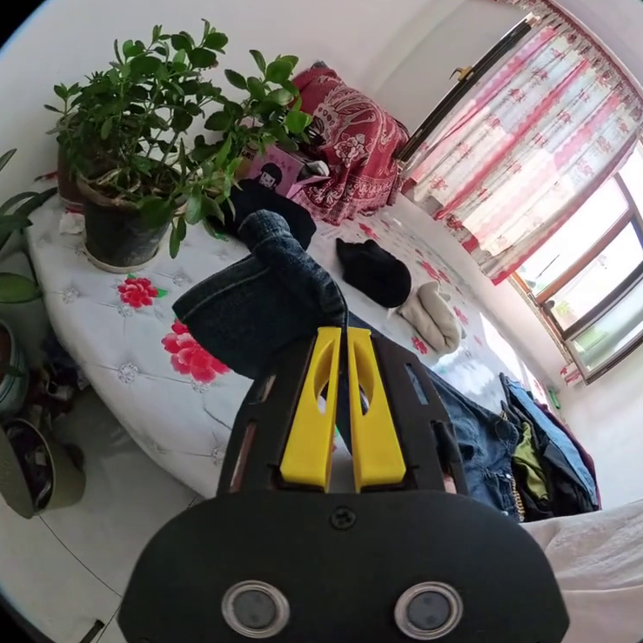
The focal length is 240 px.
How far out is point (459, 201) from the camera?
1.525 meters

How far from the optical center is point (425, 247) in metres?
1.801

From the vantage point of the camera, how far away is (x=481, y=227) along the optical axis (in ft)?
5.080

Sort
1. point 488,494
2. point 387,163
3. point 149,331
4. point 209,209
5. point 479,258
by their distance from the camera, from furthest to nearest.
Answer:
point 479,258, point 387,163, point 488,494, point 149,331, point 209,209

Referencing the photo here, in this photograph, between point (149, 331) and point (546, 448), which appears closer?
point (149, 331)

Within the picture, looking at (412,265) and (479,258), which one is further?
(479,258)

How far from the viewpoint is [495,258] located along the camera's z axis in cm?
159.7

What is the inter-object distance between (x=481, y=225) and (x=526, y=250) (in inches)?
16.79

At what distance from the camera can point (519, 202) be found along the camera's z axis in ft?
4.352

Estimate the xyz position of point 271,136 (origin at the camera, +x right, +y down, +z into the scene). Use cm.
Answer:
(-9.6, -32.9, 36.2)

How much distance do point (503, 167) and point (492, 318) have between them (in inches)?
49.57

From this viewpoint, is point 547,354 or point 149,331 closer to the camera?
point 149,331

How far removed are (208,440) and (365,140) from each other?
1107mm

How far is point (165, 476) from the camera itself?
25.4 centimetres

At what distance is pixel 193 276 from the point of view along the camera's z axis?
488mm

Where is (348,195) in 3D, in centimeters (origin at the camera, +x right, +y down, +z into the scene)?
(11.1, -56.8, 101.5)

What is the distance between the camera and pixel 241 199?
0.660m

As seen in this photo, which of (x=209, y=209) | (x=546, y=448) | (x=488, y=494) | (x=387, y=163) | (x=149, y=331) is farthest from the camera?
(x=387, y=163)

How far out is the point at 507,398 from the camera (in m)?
0.992

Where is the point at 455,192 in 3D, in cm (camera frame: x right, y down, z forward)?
(97.8, -97.8, 150.8)

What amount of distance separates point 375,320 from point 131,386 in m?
0.656

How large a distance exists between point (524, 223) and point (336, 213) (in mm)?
1538

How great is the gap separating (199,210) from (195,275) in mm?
273
